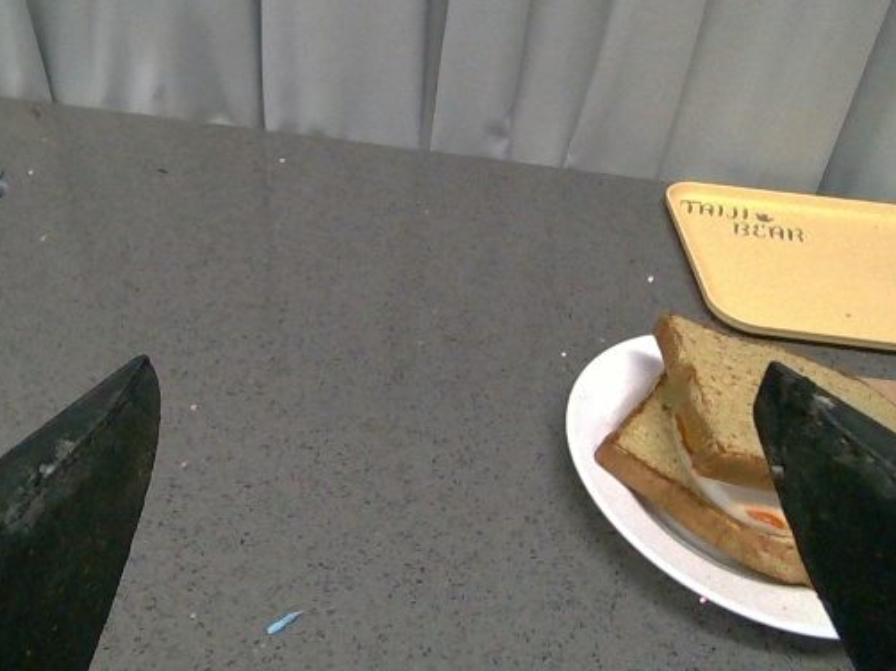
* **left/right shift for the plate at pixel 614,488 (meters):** right 0.112
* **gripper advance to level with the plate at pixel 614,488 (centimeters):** 18.7
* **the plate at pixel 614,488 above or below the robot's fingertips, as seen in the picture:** below
